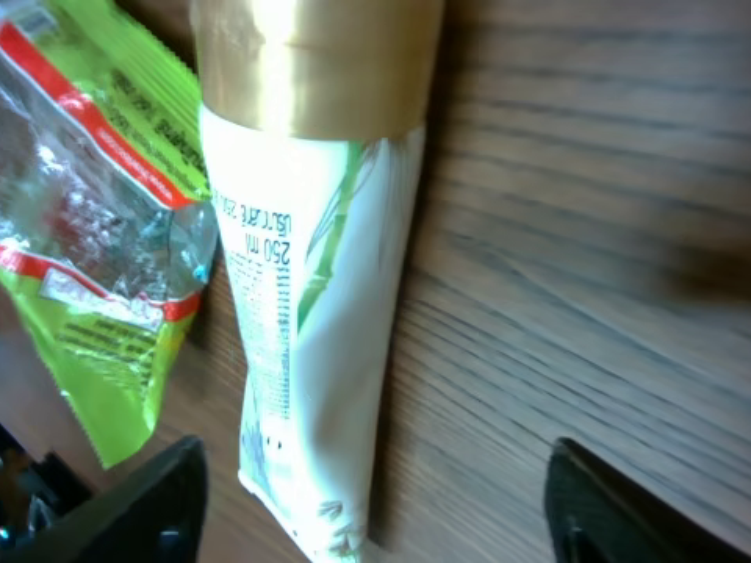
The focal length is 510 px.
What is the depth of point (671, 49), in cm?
9.3
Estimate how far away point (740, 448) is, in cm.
11.1
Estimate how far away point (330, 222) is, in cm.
10.5
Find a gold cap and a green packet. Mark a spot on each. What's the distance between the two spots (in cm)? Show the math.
Gold cap: pixel (318, 64), depth: about 8.9 cm
Green packet: pixel (63, 147), depth: about 16.9 cm
Difference across the image: about 9.5 cm
Depth difference = 16.9 - 8.9 = 8.0 cm
Distance = sqrt(difference across the image^2 + depth difference^2) = sqrt(9.5^2 + 8.0^2) = 12.4 cm
